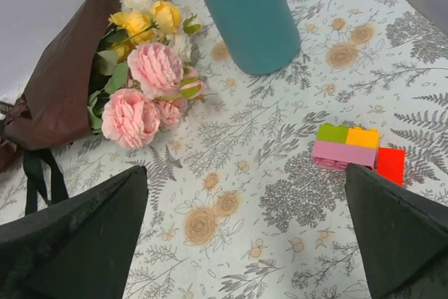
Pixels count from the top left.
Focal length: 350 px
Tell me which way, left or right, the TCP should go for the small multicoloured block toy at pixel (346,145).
right
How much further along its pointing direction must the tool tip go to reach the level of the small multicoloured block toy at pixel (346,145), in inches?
5.4 in
